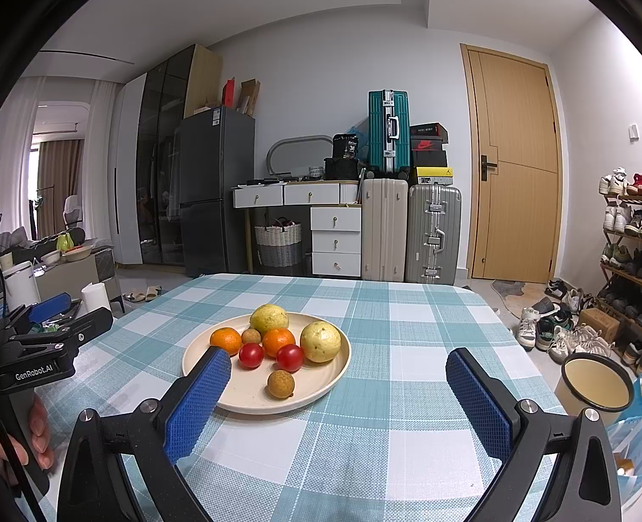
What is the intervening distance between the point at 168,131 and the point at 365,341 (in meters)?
2.741

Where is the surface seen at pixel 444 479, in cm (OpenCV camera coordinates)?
(9.0, 16.2, 12.7)

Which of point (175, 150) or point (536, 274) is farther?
point (175, 150)

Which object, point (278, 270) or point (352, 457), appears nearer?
point (352, 457)

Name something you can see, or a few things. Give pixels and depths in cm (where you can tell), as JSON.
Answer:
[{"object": "cream plate", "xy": [326, 384]}, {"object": "shoe rack", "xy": [637, 256]}, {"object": "teal checked tablecloth", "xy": [412, 345], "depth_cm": 32.3}, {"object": "cream pot", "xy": [595, 385]}]

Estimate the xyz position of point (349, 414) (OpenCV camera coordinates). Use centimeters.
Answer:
(2.5, 14.2, 21.3)

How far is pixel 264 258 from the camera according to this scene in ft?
6.394

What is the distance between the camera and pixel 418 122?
6.026ft

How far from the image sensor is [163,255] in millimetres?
2401

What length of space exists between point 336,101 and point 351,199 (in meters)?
1.021

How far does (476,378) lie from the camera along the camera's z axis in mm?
74

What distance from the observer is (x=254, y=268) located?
7.029 feet

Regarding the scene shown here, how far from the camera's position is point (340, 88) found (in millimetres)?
1940

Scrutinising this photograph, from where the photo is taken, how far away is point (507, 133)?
5.273 feet

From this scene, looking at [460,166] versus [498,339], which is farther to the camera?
[460,166]

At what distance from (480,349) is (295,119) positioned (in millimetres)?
2345

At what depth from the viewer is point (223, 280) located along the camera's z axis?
0.625 metres

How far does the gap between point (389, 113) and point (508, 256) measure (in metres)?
1.540
